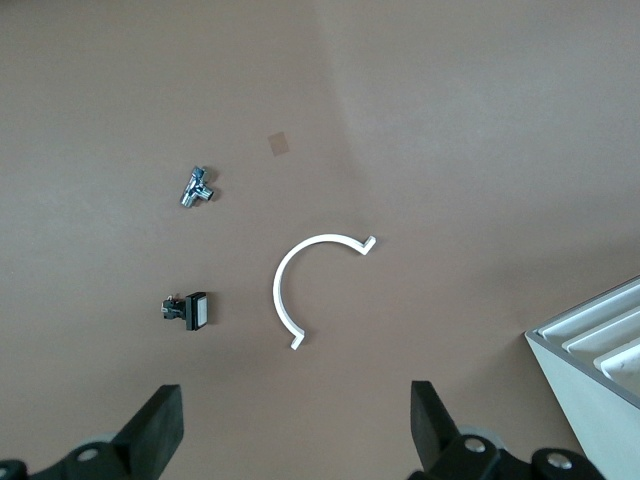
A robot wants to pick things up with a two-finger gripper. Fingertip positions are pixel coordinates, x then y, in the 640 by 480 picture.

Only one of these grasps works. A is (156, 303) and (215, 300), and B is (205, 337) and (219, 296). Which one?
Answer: A

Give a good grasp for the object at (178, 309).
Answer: [[185, 281], [193, 338]]

